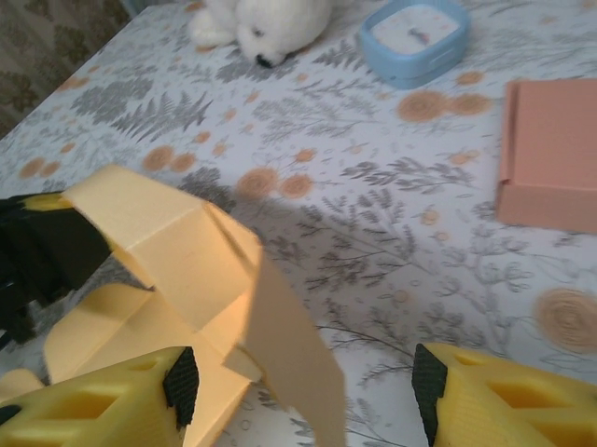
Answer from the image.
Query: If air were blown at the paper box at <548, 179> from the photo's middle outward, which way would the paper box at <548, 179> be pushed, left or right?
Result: right
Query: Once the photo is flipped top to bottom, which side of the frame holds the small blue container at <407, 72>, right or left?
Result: right
